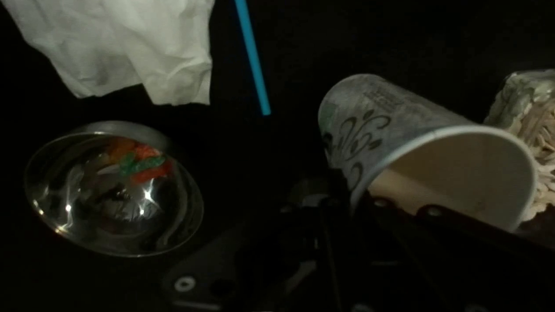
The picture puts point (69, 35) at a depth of 22 centimetres.
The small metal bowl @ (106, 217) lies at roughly 25 centimetres from the camera.
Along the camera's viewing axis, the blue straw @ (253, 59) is 24 centimetres out.
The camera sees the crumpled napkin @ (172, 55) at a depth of 22 centimetres.
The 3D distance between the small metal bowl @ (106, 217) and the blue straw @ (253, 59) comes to 17 centimetres.
